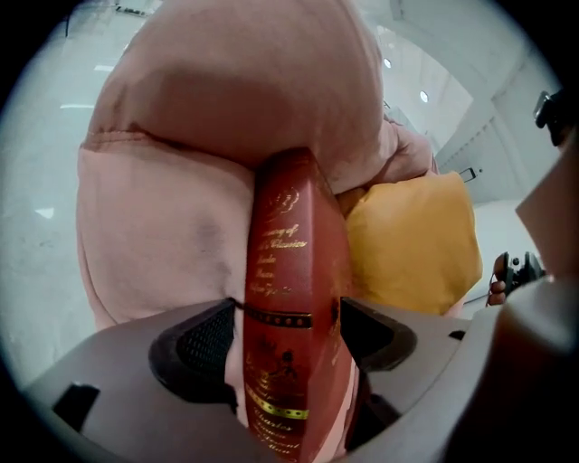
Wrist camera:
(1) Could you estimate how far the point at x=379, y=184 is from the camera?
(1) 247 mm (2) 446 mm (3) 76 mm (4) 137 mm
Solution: (1) 247 mm
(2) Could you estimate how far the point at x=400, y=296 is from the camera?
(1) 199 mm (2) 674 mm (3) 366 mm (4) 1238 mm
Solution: (1) 199 mm
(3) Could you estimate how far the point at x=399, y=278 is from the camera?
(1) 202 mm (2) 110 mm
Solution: (1) 202 mm
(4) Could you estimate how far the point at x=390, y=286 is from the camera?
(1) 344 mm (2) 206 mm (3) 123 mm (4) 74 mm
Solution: (2) 206 mm
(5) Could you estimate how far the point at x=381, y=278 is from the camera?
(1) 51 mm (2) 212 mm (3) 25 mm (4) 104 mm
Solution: (2) 212 mm
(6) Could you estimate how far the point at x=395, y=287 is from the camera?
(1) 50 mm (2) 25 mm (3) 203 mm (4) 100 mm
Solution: (3) 203 mm
